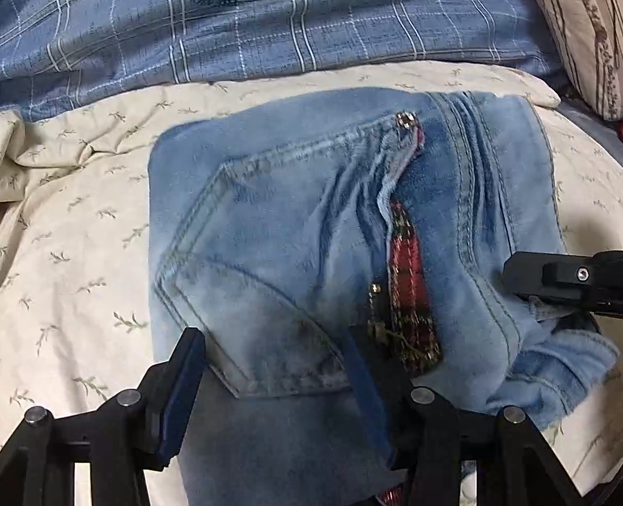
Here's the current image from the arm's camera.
Operator: From the folded jeans at <288, 258>, how far is the bed at <24, 269> in millimeters? No need to be exact.
Robot: 244
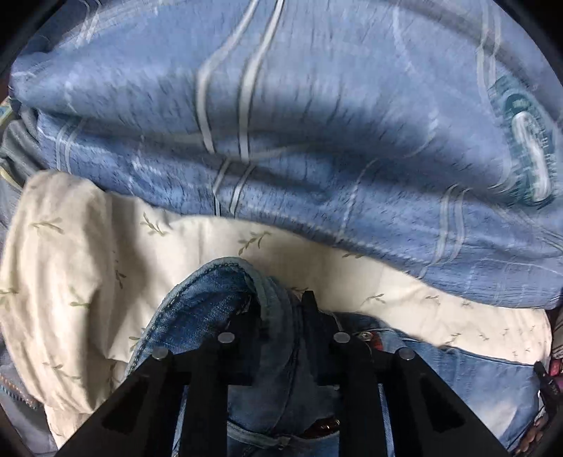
Operator: From the surface at <214, 198>, how far is the surface at <244, 175> in millimeters? No need to be exact.
Robot: 23
